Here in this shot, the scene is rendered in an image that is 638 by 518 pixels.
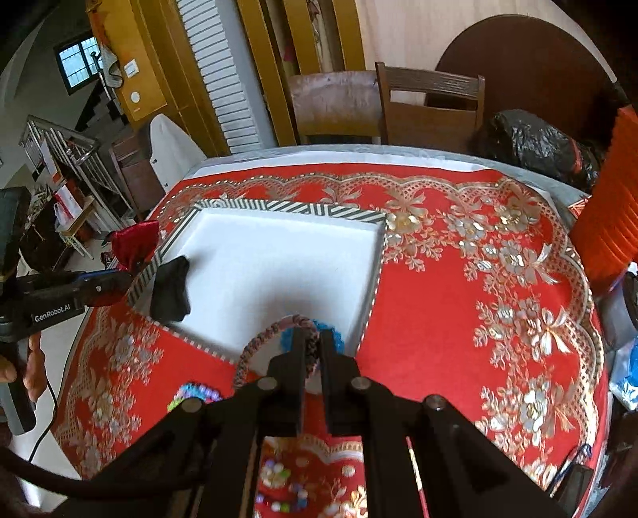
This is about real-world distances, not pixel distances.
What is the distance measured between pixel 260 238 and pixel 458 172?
1.307 ft

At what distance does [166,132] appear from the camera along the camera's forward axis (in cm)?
71.8

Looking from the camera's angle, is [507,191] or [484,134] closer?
[507,191]

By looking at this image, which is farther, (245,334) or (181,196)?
(181,196)

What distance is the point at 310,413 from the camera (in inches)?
8.21

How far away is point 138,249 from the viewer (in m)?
0.18

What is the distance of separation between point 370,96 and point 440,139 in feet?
0.96

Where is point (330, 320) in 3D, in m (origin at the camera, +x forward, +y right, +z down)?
(0.262, 0.025, 0.052)

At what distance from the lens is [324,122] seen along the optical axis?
83.2cm

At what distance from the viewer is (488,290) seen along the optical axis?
24.3 cm

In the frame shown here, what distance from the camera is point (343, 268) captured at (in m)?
0.30

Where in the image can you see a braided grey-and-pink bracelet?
(253, 348)

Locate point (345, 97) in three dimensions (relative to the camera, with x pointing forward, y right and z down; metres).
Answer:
(0.723, 0.139, -0.644)

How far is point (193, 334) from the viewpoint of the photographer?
280 millimetres

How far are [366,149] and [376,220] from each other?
272mm

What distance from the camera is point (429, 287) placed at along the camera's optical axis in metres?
0.27

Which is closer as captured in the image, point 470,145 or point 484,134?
point 484,134

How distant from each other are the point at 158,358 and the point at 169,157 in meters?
0.85
